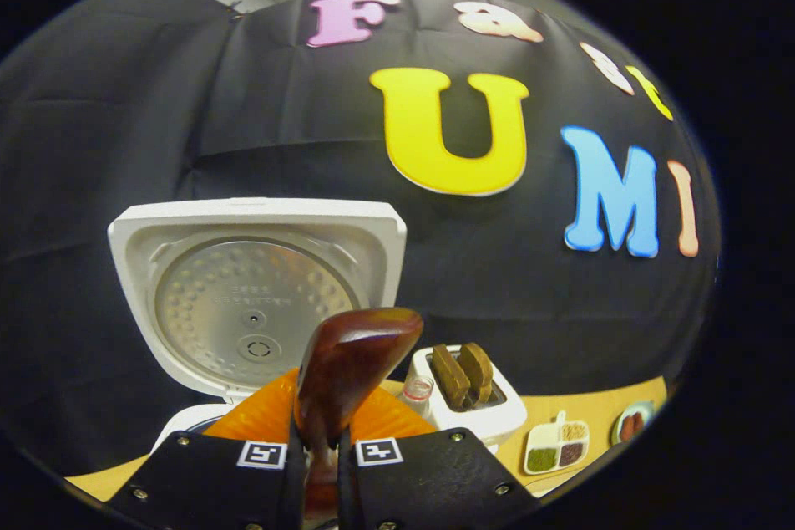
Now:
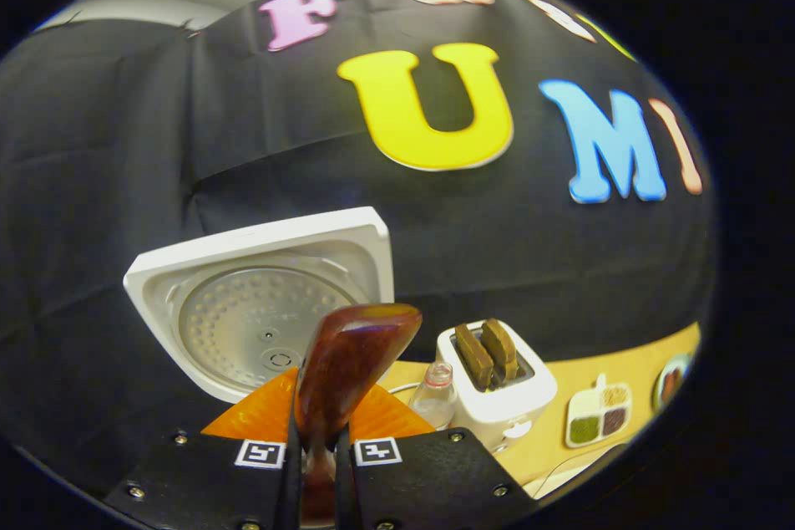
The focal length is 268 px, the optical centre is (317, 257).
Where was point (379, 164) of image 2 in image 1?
[387, 175]
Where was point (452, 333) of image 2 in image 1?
[429, 352]
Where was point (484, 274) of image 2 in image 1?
[465, 300]
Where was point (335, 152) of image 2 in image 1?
[346, 155]
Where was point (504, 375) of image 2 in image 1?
[477, 398]
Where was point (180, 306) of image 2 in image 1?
[164, 268]
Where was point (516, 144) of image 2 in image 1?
[523, 181]
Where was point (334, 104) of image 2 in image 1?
[357, 108]
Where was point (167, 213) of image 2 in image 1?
[162, 181]
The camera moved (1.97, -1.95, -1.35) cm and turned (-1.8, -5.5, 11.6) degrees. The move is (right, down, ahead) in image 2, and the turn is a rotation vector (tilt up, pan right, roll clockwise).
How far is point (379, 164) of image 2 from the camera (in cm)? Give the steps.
Match in image 1: (387, 175)
Lens distortion: too large to triangulate
Estimated depth: about 46.2 cm
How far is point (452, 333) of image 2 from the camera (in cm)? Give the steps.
Match in image 1: (429, 352)
Lens distortion: too large to triangulate
Estimated depth: about 33.2 cm
